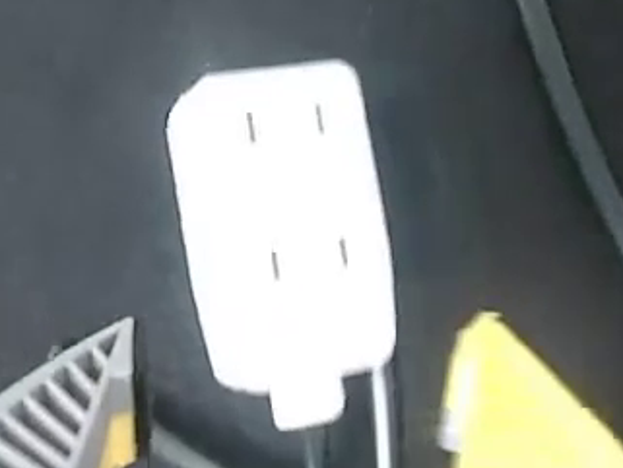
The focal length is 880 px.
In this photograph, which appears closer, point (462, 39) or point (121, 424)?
point (121, 424)

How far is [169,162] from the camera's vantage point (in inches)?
6.35

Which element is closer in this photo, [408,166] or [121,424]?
[121,424]

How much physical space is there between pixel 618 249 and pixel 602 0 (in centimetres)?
4.2

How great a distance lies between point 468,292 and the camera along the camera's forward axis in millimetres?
162

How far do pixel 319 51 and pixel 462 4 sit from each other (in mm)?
26

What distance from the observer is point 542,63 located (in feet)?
0.518

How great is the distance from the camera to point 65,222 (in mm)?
163

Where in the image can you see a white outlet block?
[286, 224]

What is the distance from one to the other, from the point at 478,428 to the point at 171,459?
76 mm

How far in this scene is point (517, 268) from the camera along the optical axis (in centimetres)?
16.1

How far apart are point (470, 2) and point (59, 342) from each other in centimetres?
9.7

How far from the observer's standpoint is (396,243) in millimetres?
161

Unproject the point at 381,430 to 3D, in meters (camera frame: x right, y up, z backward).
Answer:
(0.012, -0.035, -0.163)

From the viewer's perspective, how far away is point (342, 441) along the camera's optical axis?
165 mm

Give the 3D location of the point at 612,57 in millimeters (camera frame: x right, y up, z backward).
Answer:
(51, 30, -159)

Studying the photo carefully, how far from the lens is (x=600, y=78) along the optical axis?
15.9cm

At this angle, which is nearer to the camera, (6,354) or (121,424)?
(121,424)
